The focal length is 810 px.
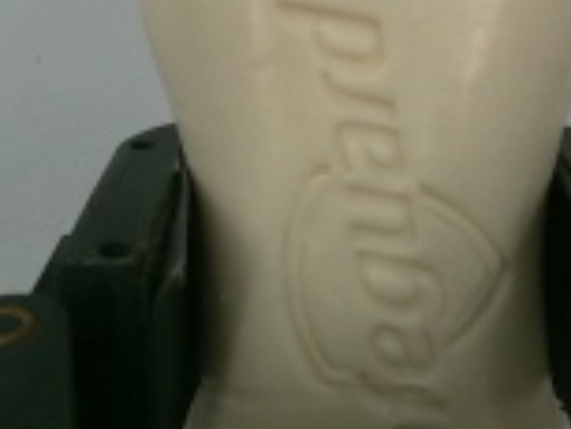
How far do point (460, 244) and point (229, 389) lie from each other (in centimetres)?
2.7

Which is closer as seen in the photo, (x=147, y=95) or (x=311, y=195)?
(x=311, y=195)

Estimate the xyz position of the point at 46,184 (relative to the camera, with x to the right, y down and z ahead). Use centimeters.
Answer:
(-4.8, -0.6, 16.6)

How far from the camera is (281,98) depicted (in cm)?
7.4

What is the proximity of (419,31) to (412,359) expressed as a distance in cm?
3.1

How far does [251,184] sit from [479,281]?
0.077ft

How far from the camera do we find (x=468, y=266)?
0.077m

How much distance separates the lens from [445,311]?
0.077 m

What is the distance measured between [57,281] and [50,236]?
3.79 inches

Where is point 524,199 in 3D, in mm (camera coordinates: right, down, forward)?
(23, -2, 80)

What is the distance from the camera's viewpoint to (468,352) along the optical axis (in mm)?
78

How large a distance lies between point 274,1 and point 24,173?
0.356ft

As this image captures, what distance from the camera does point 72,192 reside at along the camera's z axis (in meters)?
0.165

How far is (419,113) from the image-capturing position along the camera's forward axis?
7.3cm

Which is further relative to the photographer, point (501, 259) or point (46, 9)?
point (46, 9)

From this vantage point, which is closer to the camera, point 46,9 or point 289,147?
point 289,147

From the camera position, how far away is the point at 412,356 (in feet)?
0.254

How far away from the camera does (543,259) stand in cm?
8.7

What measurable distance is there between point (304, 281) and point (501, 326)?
0.065 ft

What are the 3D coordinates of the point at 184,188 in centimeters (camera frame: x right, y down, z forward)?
(-1.1, -0.3, 8.6)

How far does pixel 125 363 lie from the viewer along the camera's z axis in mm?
73
